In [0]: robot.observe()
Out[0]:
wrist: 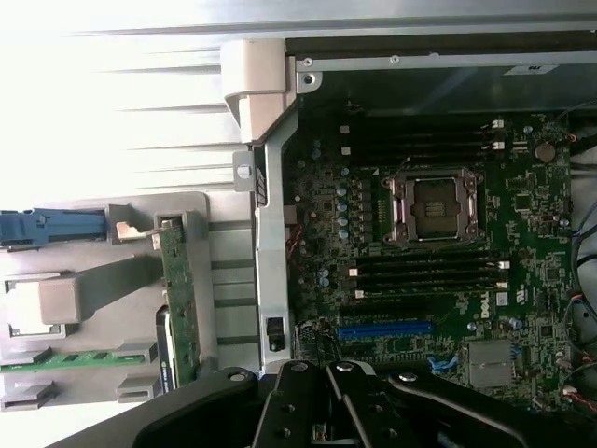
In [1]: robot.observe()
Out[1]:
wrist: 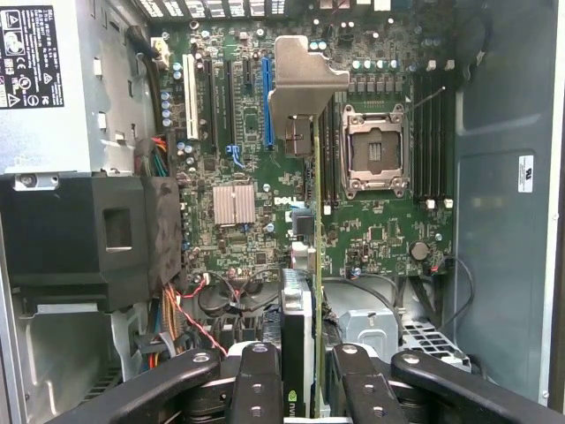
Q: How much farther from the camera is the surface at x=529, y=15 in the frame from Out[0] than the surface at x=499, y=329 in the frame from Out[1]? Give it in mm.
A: 52mm
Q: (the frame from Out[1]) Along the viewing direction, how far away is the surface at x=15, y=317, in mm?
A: 252mm
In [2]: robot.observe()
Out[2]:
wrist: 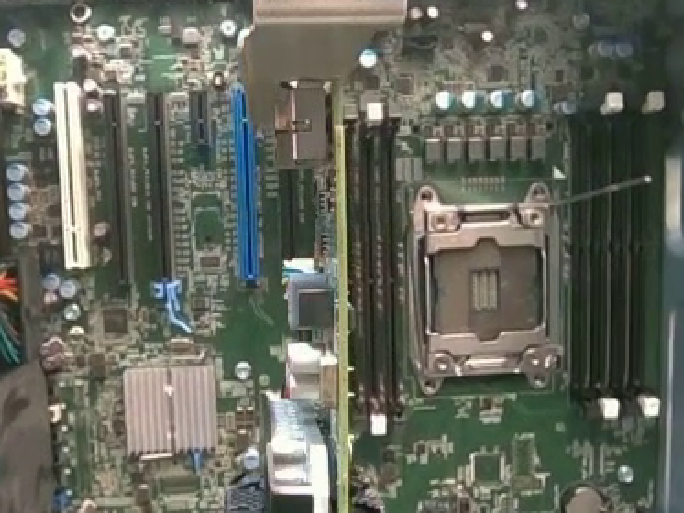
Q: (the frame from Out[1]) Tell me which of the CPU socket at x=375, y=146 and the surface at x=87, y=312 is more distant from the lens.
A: the CPU socket at x=375, y=146
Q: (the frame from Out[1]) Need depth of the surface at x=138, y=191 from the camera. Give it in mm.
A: 264mm
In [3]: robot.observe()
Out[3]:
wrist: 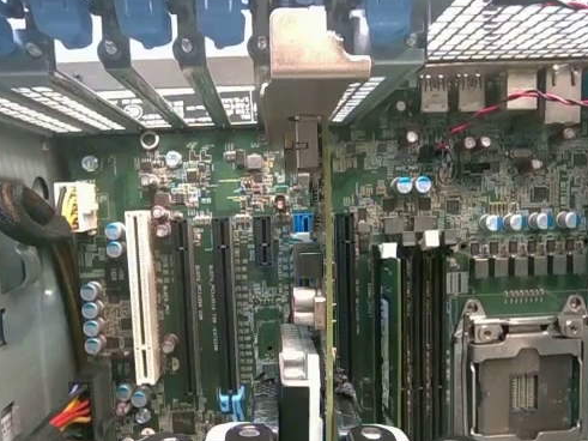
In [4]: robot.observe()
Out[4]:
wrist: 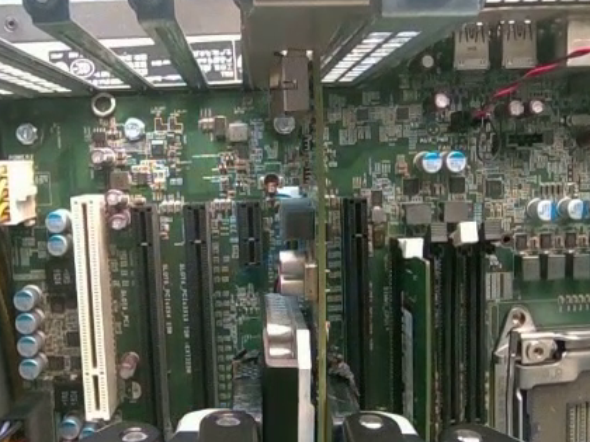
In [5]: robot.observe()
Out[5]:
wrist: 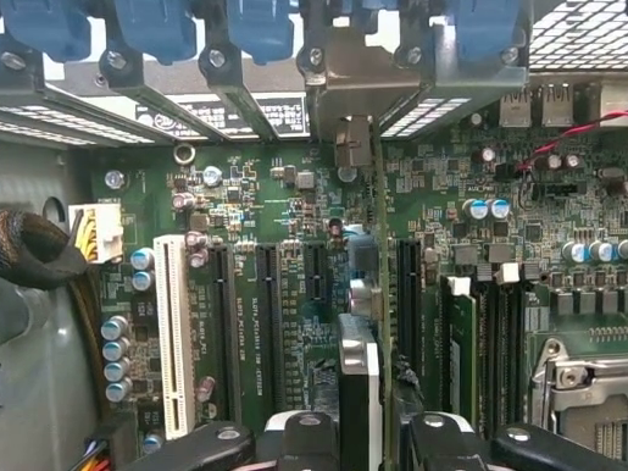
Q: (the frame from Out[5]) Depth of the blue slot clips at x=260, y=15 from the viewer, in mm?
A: 87mm
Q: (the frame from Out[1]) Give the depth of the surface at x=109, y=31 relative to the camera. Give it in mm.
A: 274mm
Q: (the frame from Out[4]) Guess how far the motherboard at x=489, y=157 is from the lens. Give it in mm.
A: 224mm
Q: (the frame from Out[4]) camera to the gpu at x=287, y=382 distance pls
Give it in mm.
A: 124mm
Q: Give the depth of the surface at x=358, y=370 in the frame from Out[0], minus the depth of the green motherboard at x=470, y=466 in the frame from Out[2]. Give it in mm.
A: -264mm
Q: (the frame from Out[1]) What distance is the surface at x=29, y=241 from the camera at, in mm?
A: 238mm
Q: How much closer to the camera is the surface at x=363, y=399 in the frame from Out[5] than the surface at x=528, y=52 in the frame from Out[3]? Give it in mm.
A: 69mm
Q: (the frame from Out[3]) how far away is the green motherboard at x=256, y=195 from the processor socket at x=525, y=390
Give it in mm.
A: 177mm
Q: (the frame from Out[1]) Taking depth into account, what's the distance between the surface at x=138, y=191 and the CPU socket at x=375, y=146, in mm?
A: 250mm
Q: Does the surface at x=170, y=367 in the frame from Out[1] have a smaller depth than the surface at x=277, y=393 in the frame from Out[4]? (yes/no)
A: yes
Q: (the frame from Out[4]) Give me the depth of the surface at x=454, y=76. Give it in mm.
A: 214mm
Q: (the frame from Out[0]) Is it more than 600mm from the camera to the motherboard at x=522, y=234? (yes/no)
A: no
